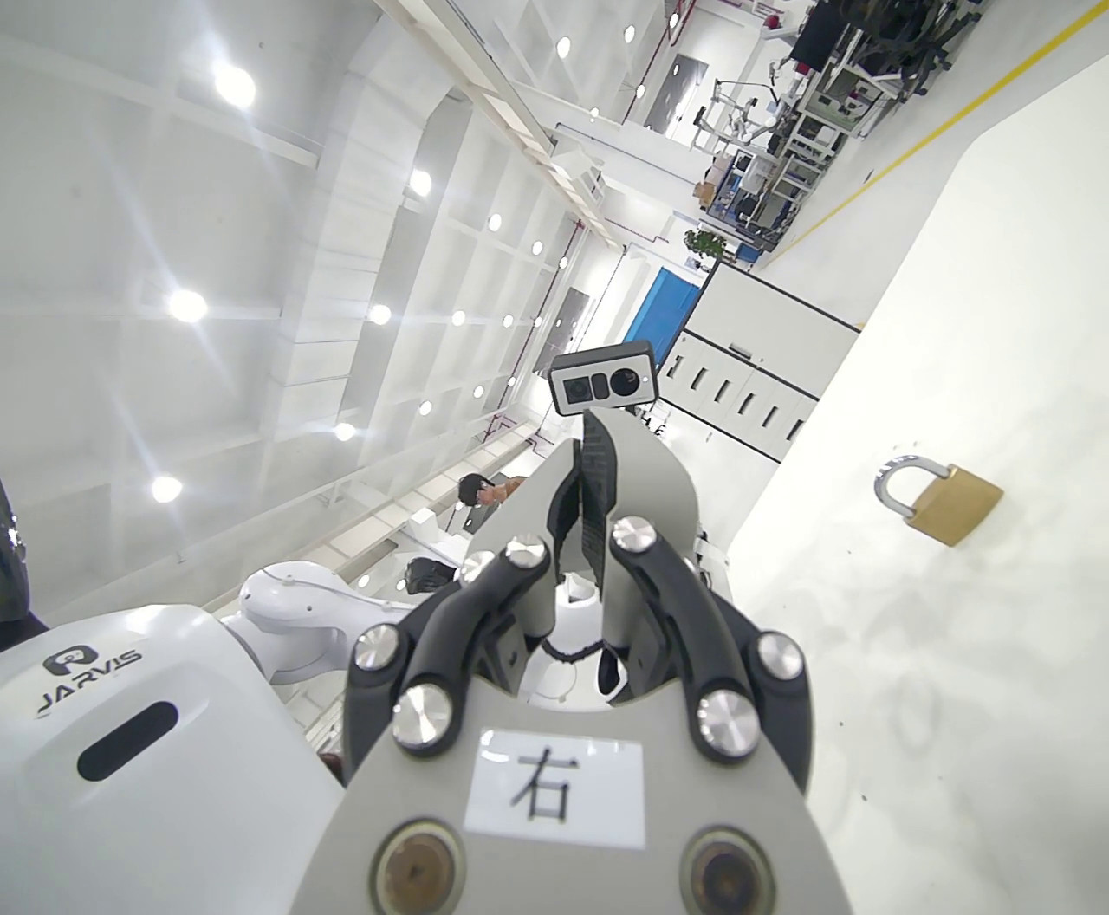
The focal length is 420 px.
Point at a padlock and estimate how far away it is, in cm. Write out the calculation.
Position in the image: (956, 500)
Edge pixels: (917, 529), (949, 465)
Size in pixels = √((949 - 917)² + (529 - 465)²) = 72 px
Real size ≈ 4.1 cm
Distance = focal length × real size / size in pixels = 420 × 4.1 / 72 = 23.9 cm
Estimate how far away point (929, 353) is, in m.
0.36
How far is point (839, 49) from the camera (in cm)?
327.3
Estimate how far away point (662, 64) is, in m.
5.40
